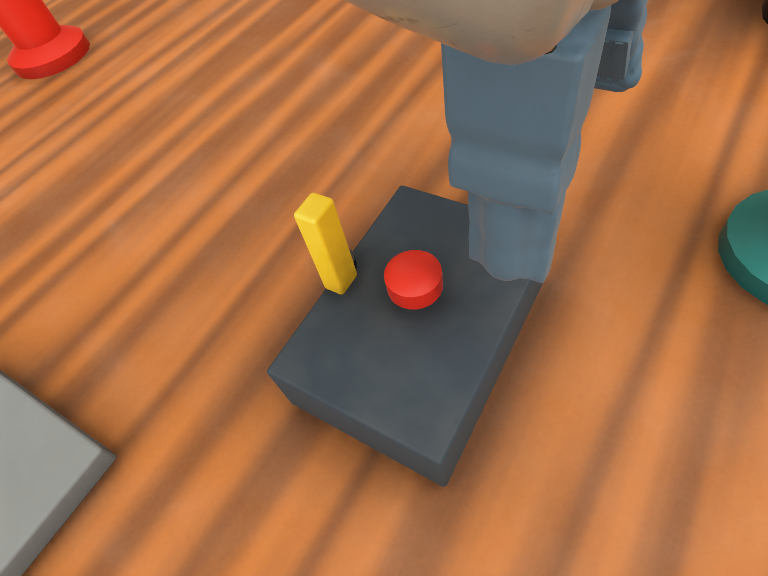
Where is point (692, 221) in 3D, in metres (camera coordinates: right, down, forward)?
(0.179, -0.039, 0.286)

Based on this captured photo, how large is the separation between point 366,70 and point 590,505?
0.365m

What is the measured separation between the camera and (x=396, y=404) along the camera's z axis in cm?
20.8

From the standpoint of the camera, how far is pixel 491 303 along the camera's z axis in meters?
0.228

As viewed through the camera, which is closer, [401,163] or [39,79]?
[401,163]

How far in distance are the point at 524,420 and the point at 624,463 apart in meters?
0.045

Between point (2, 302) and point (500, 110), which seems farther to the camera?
point (2, 302)

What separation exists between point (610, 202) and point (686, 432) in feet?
0.467

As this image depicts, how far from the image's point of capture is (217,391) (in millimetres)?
269

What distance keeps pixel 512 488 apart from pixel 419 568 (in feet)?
0.172

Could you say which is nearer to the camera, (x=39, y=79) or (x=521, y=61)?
(x=521, y=61)

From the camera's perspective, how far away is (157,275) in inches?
12.75

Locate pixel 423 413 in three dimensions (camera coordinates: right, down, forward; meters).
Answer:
(0.016, 0.052, 0.204)

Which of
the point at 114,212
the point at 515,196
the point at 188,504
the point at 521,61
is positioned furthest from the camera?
the point at 114,212

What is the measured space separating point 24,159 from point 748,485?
1.785ft

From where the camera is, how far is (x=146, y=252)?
337 mm

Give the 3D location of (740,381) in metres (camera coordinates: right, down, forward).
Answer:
(0.167, 0.044, 0.231)

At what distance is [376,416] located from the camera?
0.206 m

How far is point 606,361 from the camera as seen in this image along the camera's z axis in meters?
0.246

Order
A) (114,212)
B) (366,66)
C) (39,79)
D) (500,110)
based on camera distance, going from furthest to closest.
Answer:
(39,79)
(366,66)
(114,212)
(500,110)

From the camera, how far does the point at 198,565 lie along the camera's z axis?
0.725 ft

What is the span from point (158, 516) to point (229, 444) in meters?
0.044

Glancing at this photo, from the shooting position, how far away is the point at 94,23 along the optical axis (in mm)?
554
